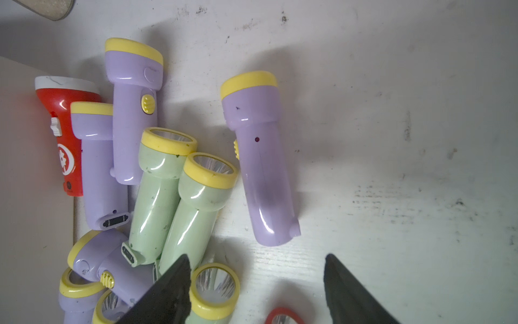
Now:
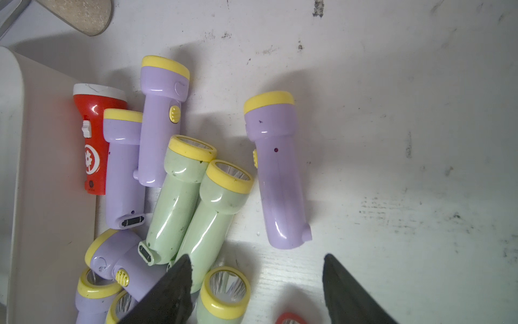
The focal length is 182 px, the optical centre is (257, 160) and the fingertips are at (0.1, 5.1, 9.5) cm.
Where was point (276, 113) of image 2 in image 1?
[255, 97]
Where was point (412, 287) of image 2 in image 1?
[410, 279]
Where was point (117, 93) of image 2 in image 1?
[85, 85]
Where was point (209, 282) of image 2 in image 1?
[196, 281]
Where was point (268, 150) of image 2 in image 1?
[249, 140]
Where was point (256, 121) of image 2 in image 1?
[233, 107]
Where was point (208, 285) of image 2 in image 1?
[195, 285]
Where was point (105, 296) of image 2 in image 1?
[88, 295]
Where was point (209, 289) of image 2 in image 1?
[195, 289]
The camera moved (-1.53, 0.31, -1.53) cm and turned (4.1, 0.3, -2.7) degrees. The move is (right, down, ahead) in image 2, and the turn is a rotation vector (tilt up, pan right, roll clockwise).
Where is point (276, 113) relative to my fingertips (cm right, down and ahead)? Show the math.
Match in image 1: (255, 97)
Lens distortion: small
Without the rotation = (255, 97) rotated by (-4.1, -0.3, 2.7) degrees = (257, 111)
Shift in x = 257 - 276 = -19 px
Pixels from centre = 257 - 257 = 0 px
Depth = (focal length · move right - pixels from centre · move ahead) / shift = (182 · (-1.53) - 0 · (-1.53)) / (-19) = (-278.46 - 0) / (-19) = -278.46 / (-19) = 14.7 cm
Right of the camera ≈ 1.5 cm
Down from the camera ≈ -3.5 cm
From the fingertips = (right, down, depth) - fingertips = (1.5, -3.5, 14.7) - (0.1, 5.1, 9.5) = (1.4, -8.6, 5.2) cm
Between the fingers? no
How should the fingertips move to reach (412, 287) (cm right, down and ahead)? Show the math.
Match in image 1: (410, 279)
Lens distortion: small
Without the rotation = (410, 279) rotated by (-4.1, -0.3, 2.7) degrees = (410, 306)
Shift in y = 306 - 287 = 19 px
Pixels from centre = 306 - 160 = 146 px
Depth = (focal length · move down - pixels from centre · move ahead) / shift = (182 · 0.31 - 146 · (-1.53)) / 19 = (56.42 - (-223.38)) / 19 = 279.8 / 19 = 14.7 cm
Right of the camera ≈ 12.6 cm
Down from the camera ≈ 9.6 cm
From the fingertips = (right, down, depth) - fingertips = (12.6, 9.6, 14.7) - (0.1, 5.1, 9.5) = (12.5, 4.5, 5.2) cm
Between the fingers? no
